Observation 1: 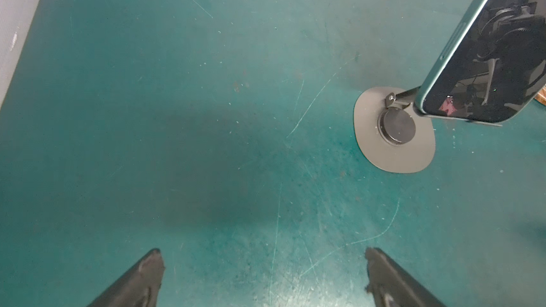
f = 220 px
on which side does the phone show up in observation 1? Right
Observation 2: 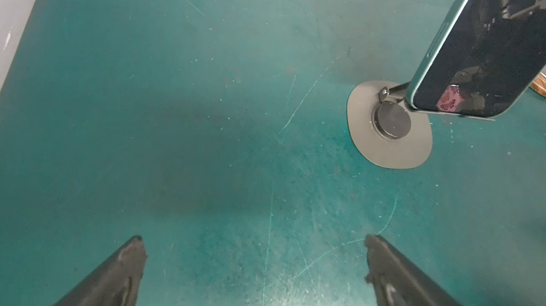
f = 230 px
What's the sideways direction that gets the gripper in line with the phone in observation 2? Right
